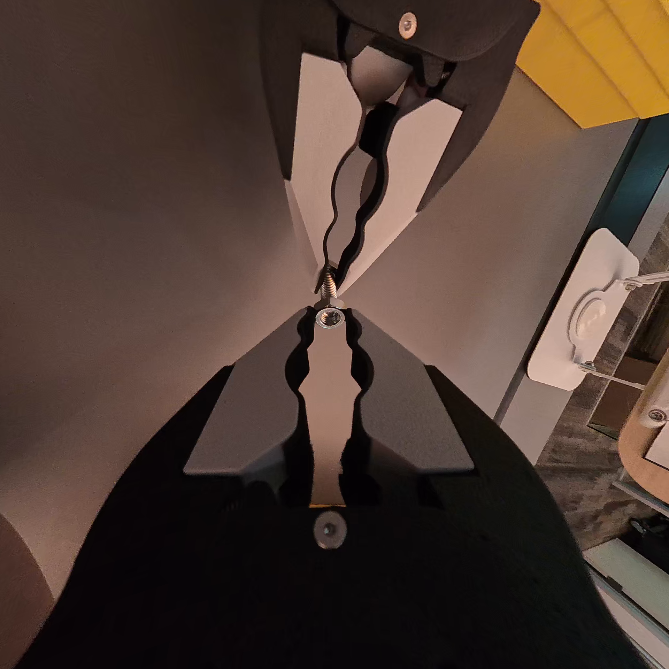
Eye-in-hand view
The range from the camera to the bolt @ (327, 286) is 6 in.
The surface at (119, 183) is at a depth of 7 in.
The surface at (53, 246) lies at a distance from the steel hex nut @ (329, 319) of about 7 in.
The estimated depth of the steel hex nut @ (329, 319) from the camera is 6 in.
Between the surface at (53, 246) and the surface at (413, 188), the one lying at greater depth is the surface at (53, 246).
The range from the camera to the surface at (252, 92) is 8 in.
Given the surface at (615, 511) and the surface at (60, 346), the farther one from the lens is the surface at (615, 511).
Along the camera's viewing axis, the surface at (1, 161) is 6 in out.
